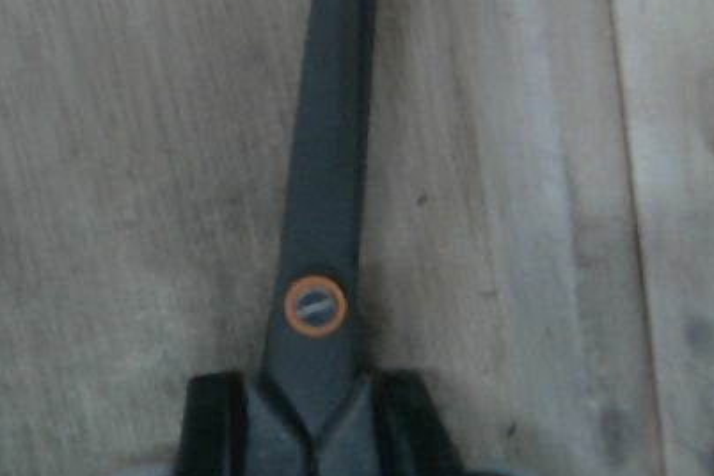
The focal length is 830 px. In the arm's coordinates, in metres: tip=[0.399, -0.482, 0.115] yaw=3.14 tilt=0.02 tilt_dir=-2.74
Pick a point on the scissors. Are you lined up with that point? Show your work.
Scissors: pixel (320, 455)
Spot straight below the gripper: (304, 427)
Offset right in the picture ≈ 0.001 m
Offset up in the picture ≈ 0.007 m, ignoring height (the point only appears below the landing spot because of the viewpoint)
Picture right, in the arm's axes = (cos(yaw), sin(yaw)) = (cos(3.14), sin(3.14)) = (-1.000, 0.002)
Picture up, in the arm's axes = (-sin(yaw), cos(yaw)) = (-0.002, -1.000)
Move = offset right × picture right + offset up × picture up = 0.001 × (-1.000, 0.002) + 0.007 × (-0.002, -1.000) = (-0.001, -0.007) m
New position = tip + move = (0.399, -0.482) + (-0.001, -0.007) = (0.398, -0.489) m
Distance to move = √((-0.001)² + (-0.007)²) = 0.007 m
Lined up (within 0.02 m)? 0.007 < 0.02, so yes
